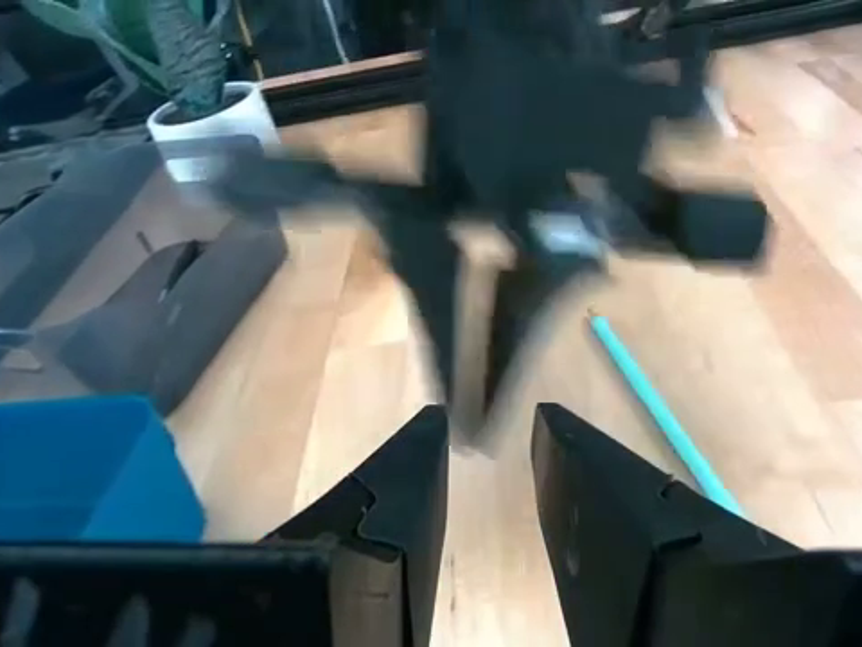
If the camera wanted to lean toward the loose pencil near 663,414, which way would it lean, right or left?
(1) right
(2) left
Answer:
(1) right
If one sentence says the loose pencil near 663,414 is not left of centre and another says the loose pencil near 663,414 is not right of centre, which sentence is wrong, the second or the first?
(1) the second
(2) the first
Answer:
(1) the second
